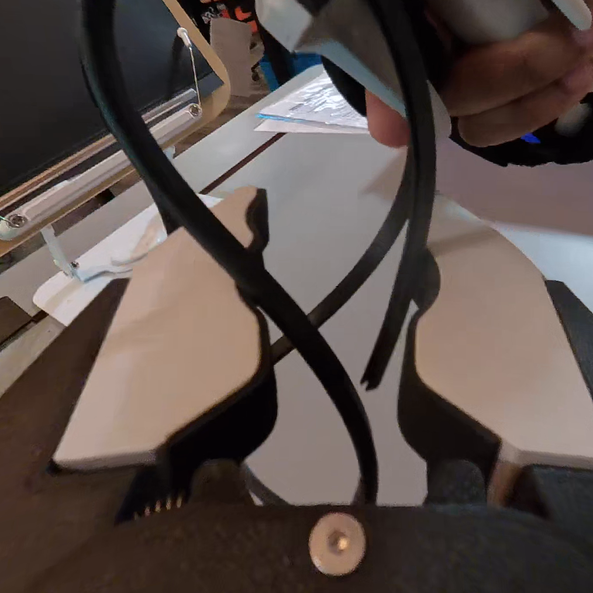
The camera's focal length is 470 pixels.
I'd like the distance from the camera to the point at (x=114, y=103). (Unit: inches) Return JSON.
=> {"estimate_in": 2.8}
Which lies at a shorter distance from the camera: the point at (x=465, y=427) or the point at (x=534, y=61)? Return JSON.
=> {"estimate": "point at (x=465, y=427)"}
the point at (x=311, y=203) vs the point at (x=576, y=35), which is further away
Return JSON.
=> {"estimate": "point at (x=311, y=203)"}
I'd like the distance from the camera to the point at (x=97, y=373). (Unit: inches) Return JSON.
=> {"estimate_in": 3.2}
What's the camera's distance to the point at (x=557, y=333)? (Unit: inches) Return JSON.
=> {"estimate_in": 3.1}
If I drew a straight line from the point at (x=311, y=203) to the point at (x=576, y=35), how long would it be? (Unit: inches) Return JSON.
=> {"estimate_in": 16.9}
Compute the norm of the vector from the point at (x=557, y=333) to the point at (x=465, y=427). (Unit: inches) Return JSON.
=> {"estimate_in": 1.0}
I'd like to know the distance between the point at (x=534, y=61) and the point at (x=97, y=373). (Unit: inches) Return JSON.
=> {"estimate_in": 5.4}
